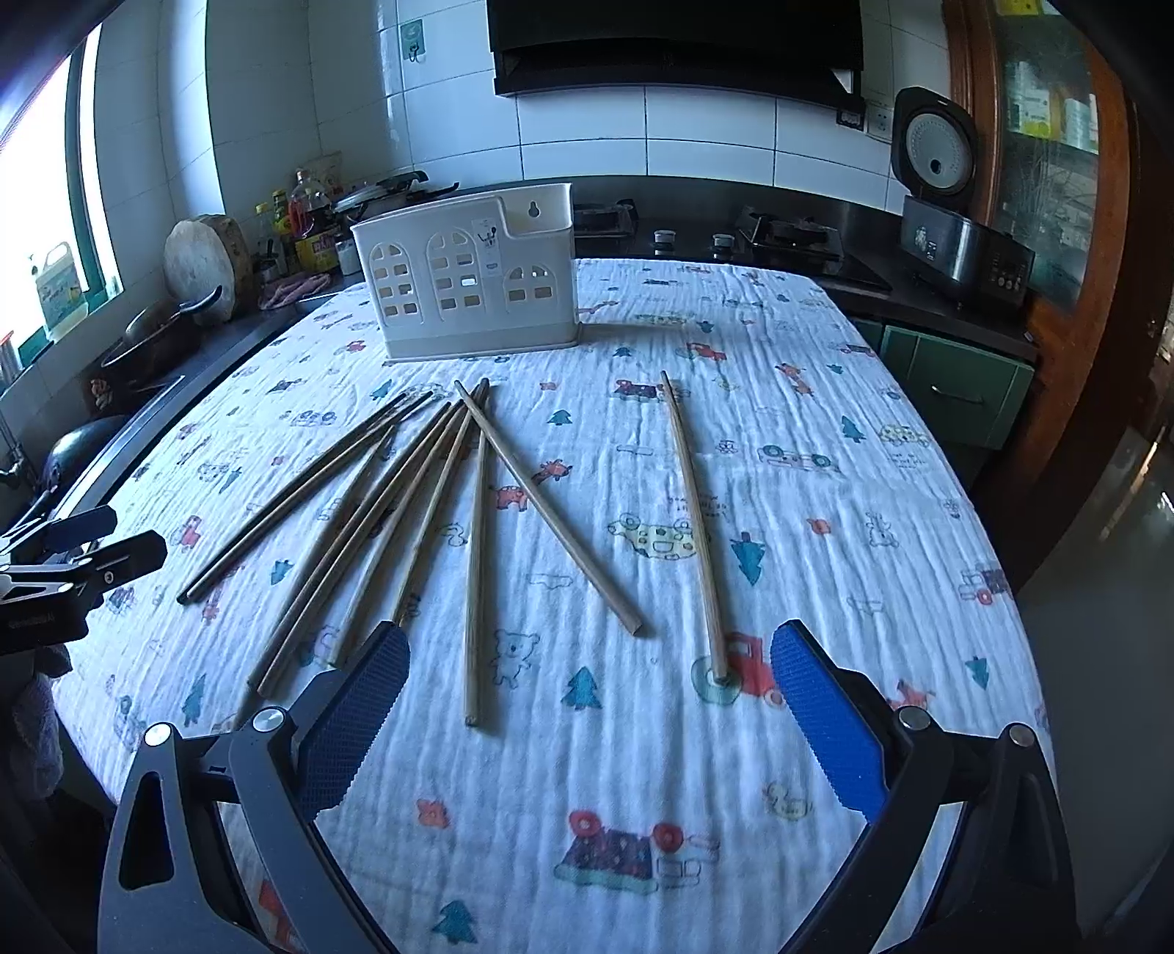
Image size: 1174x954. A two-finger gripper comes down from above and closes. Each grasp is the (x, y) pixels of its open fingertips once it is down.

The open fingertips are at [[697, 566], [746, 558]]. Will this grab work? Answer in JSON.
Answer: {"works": false, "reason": "off_balance"}

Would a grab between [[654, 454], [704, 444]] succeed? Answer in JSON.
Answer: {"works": true}

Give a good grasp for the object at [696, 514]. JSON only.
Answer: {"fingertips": [[660, 461], [704, 460]]}

